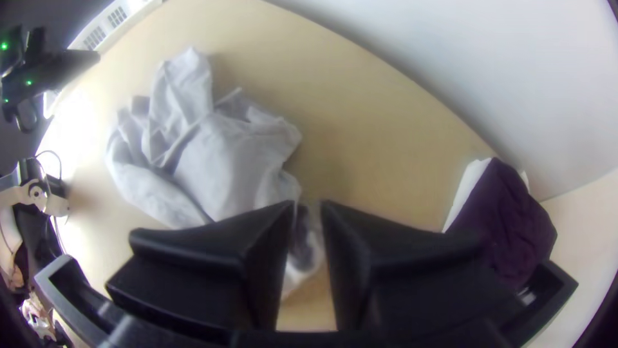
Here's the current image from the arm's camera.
The depth of pixel <490, 150> is 36.7 centimeters.
Between pixel <421, 186> and pixel <244, 191>, the one closer to the camera is pixel <244, 191>.
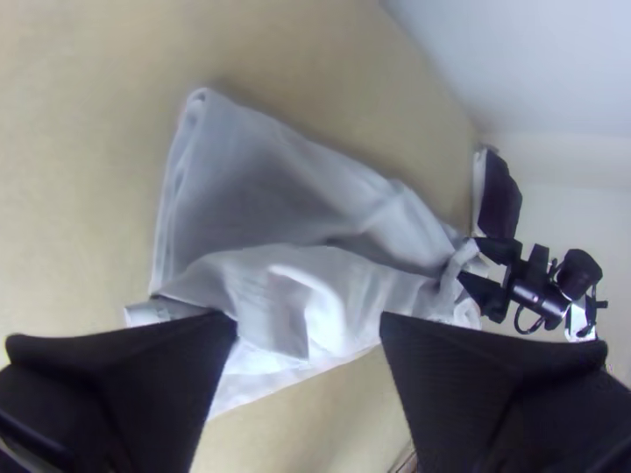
The depth of pixel <447, 381> is 6.7 centimeters.
Between pixel <298, 228> and pixel <297, 444>, the one closer to the camera is pixel <298, 228>.
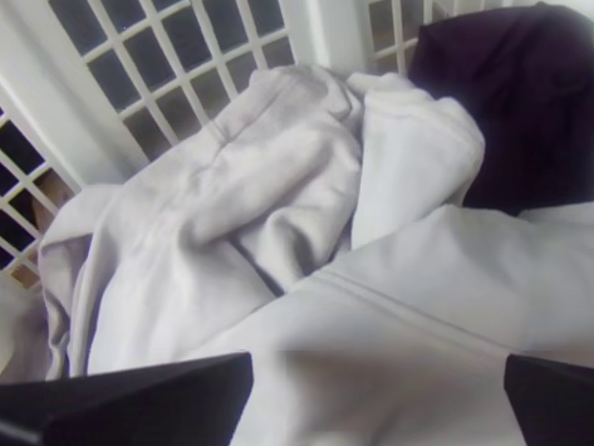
The depth of the dark cloth at <525, 97> is 23.9 centimeters.
Between pixel <136, 21> and pixel <388, 65>, the one closer to the camera is pixel <136, 21>.
